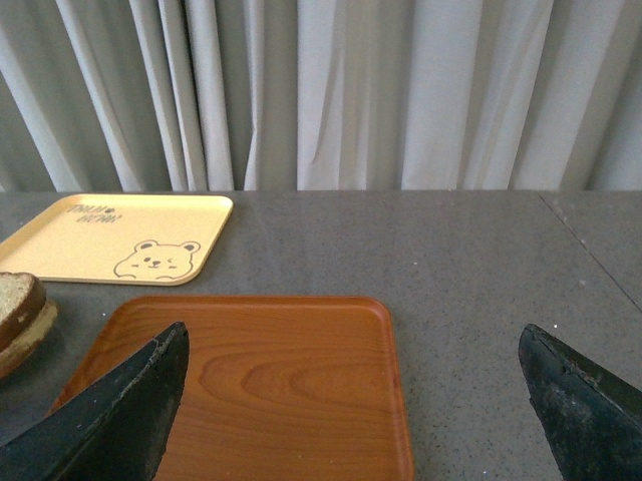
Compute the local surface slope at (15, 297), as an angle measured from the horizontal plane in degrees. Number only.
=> 8
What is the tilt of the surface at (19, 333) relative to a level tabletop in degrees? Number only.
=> 70
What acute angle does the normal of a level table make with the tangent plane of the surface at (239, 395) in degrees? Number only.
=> 89
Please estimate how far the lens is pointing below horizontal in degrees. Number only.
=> 33
